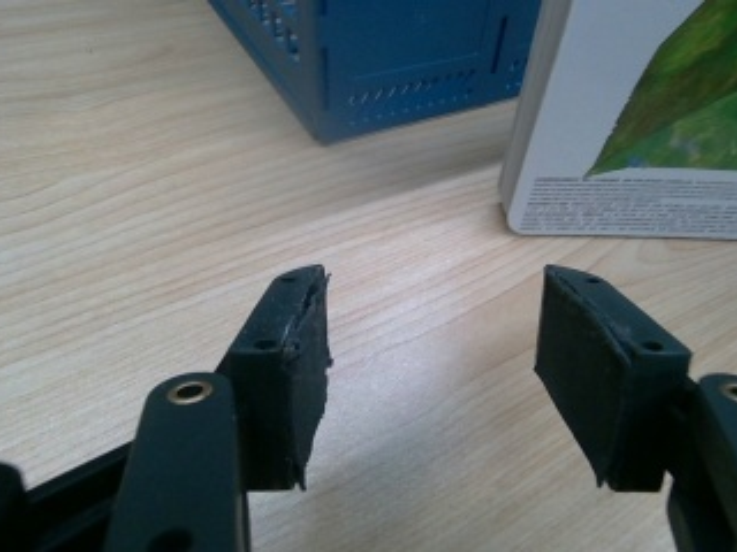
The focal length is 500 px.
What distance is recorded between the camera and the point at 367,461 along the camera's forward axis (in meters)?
0.123

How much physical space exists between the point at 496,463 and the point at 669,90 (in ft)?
0.383

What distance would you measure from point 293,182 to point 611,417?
0.148m

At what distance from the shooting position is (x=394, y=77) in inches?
7.89

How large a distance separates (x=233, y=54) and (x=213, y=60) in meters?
0.013

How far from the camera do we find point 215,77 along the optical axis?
24.3cm

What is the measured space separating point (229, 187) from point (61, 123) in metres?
0.086

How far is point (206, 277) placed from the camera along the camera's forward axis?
0.159m

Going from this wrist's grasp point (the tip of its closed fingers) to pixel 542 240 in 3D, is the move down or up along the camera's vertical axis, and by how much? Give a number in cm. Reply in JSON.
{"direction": "up", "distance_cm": 1.9}

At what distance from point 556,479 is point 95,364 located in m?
0.124

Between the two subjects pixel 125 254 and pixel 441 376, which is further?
pixel 125 254

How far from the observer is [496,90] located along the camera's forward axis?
0.233 m

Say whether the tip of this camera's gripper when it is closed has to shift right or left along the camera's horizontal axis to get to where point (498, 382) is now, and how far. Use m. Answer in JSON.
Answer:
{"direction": "right", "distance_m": 0.023}

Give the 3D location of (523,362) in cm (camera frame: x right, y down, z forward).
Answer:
(4.5, 2.5, 14.4)

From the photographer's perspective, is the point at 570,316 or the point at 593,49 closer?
the point at 570,316

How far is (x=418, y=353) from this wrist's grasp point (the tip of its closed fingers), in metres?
0.036

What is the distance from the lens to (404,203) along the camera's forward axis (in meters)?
0.188

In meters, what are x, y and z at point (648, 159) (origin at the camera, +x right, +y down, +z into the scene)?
(0.090, -0.038, 0.158)

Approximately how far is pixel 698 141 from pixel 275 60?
0.559ft

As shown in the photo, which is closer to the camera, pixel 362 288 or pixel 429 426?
pixel 429 426

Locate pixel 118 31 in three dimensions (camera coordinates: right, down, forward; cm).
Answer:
(-13.6, -13.3, 27.2)

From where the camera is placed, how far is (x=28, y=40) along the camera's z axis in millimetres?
261

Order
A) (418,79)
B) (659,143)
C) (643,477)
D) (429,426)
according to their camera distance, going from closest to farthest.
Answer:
(643,477), (429,426), (659,143), (418,79)

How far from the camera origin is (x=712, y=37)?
0.131 meters

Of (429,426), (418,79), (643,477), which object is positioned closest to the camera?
(643,477)

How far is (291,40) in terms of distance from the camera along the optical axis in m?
0.199

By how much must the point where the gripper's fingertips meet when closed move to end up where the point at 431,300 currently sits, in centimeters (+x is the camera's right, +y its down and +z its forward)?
(0.6, 0.1, 4.6)
